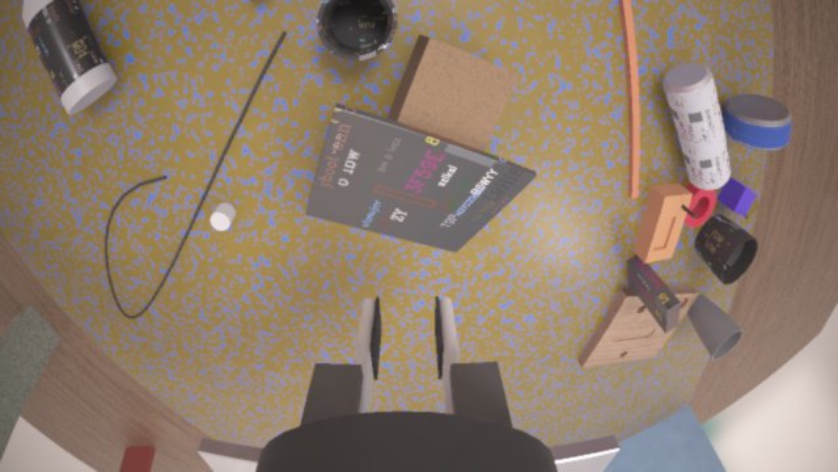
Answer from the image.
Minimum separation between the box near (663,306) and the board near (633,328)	0.007 m
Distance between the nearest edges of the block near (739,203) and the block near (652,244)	0.089 m
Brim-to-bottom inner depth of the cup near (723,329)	0.093 m
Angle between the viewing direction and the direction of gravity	34 deg
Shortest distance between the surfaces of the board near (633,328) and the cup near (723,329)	0.014 m
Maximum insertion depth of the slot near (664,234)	0.005 m
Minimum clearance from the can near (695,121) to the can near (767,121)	0.014 m
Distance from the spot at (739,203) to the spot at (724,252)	0.065 m
